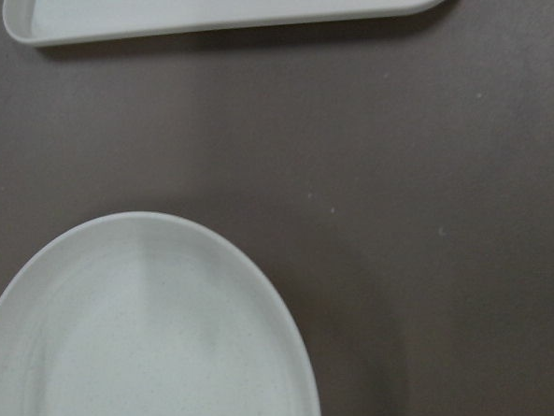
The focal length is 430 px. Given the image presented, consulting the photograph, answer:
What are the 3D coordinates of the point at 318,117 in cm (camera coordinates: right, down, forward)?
(2.2, -4.9, 23.3)

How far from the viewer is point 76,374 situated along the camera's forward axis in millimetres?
242

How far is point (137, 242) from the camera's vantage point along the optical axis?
0.234 meters

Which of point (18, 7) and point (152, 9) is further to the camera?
point (18, 7)

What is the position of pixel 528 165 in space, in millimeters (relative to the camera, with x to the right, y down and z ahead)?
(115, -19, 199)

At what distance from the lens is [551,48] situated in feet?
0.672

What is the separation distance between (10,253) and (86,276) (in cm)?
7.2

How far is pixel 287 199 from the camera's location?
0.229m

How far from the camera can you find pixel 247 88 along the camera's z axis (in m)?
0.248

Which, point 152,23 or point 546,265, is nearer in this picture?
point 546,265

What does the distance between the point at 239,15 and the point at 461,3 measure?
0.121m

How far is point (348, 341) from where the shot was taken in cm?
20.8

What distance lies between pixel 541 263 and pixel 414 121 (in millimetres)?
86

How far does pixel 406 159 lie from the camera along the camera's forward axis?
0.706 feet

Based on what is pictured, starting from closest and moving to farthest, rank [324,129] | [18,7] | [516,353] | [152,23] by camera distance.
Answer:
[516,353] → [324,129] → [152,23] → [18,7]

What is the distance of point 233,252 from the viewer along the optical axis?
0.671ft

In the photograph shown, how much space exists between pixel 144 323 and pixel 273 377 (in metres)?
0.079

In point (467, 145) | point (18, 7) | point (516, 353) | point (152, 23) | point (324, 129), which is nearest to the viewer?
point (516, 353)

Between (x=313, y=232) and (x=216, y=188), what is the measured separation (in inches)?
2.42

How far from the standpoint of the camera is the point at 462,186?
0.674 ft

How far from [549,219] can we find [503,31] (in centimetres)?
9.4

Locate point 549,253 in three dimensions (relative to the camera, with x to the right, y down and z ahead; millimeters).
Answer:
(119, 20, 190)

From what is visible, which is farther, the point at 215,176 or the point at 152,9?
the point at 152,9
